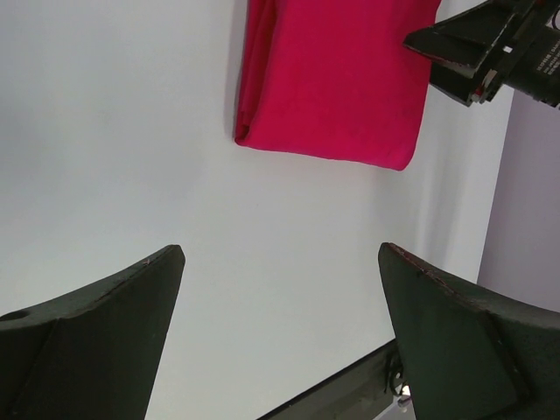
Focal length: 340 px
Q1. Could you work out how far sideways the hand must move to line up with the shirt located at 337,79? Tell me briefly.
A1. 49 mm to the right.

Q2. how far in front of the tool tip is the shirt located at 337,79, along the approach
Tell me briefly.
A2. It's 195 mm.

